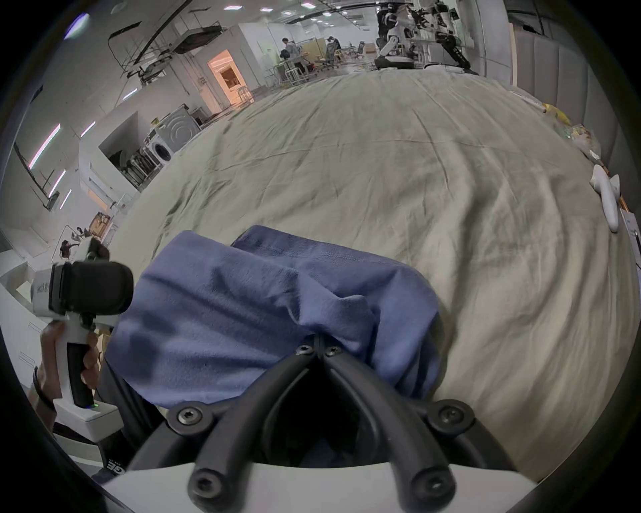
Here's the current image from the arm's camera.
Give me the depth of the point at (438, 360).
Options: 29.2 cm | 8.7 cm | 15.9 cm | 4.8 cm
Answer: 8.7 cm
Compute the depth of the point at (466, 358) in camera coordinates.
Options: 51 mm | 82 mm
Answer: 82 mm
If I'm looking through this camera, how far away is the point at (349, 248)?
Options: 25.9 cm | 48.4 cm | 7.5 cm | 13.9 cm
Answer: 13.9 cm
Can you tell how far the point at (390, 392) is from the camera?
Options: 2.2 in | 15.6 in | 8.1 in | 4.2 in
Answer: 2.2 in
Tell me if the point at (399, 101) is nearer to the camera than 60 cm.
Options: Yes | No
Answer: Yes
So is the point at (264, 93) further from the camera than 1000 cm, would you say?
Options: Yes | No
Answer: No
